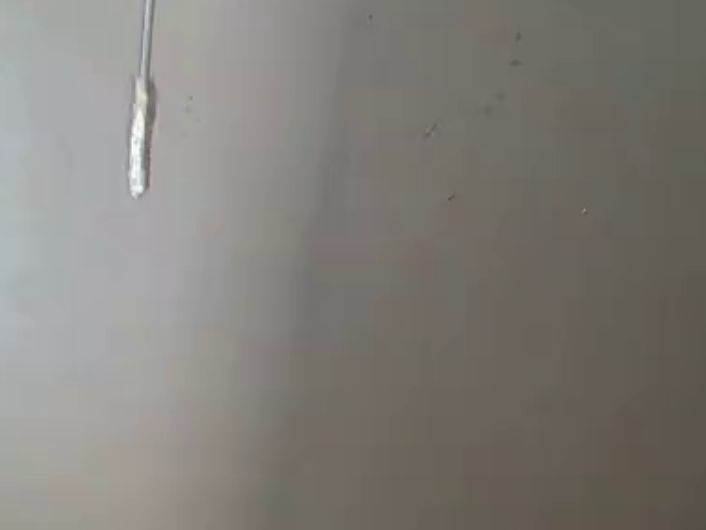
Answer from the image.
camera to point <469, 165> distance pls

592 millimetres

camera to point <427, 195> distance pls

596 millimetres

camera to the brush at <143, 95> distance pls

579 millimetres

camera to point <154, 19> distance pls

570 millimetres

